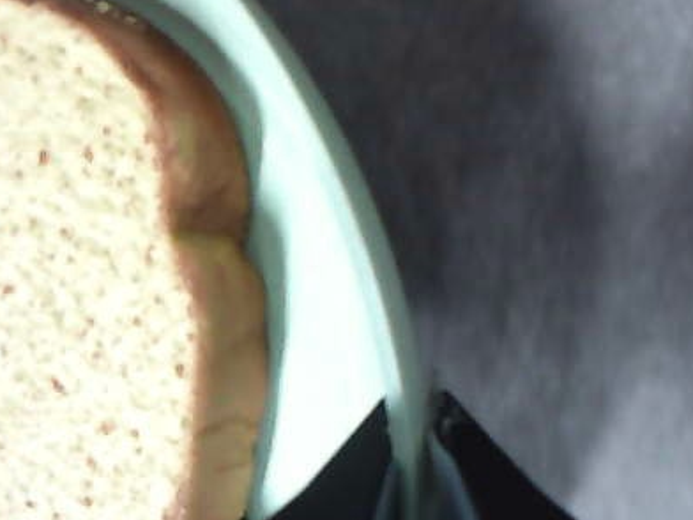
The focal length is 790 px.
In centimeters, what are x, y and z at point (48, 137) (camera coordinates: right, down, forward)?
(-5.3, -2.2, 14.8)

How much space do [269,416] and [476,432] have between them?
0.182ft

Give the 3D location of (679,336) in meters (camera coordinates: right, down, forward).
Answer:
(0.057, 0.013, 0.132)

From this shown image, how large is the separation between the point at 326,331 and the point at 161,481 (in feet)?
0.133

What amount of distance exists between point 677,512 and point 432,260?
63mm

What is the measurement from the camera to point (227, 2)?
110 mm

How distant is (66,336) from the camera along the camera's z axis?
0.154 m

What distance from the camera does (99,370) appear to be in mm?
152

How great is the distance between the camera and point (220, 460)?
6.01 inches

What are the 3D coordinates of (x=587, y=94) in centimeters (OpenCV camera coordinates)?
(4.1, -2.8, 13.1)

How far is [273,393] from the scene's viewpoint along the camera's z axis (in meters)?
0.158

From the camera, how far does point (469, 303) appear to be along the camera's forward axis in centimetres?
14.9

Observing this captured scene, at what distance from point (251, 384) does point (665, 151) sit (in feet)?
0.282

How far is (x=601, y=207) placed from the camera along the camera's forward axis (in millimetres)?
134

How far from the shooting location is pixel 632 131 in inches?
5.09

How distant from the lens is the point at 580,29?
0.129 meters

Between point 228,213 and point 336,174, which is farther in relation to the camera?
point 228,213

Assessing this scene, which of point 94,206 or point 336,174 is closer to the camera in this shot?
point 336,174

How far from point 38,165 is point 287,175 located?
1.78 inches

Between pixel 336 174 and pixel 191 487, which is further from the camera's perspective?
pixel 191 487

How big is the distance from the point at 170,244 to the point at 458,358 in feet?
0.188
